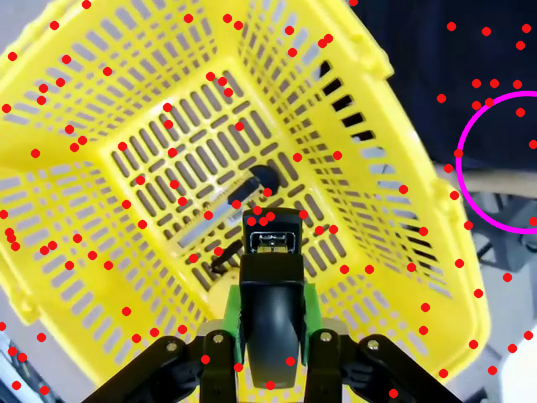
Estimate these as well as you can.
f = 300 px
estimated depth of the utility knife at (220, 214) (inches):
12.6
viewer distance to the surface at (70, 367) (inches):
14.0
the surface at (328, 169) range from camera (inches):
10.8
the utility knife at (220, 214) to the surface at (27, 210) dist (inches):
7.6
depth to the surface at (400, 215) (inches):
7.8
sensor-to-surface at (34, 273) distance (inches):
6.2
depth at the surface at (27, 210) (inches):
6.9
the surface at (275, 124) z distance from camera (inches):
12.4
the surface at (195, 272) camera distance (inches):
13.3
